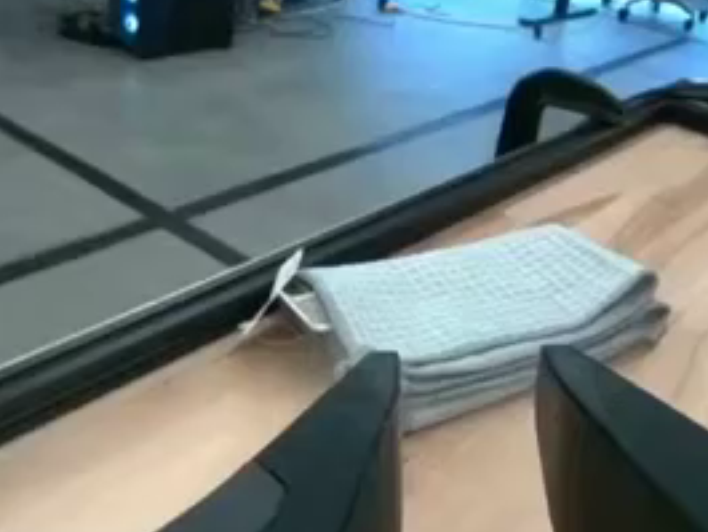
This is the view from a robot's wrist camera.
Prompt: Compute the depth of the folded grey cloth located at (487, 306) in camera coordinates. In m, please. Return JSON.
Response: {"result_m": 0.42}

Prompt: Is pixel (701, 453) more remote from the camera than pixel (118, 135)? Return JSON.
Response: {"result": false}

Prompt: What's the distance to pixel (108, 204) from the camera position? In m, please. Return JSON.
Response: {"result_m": 2.40}

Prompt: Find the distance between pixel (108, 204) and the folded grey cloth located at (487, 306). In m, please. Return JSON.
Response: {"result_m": 2.12}

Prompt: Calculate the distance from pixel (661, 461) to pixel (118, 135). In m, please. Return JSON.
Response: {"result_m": 2.90}

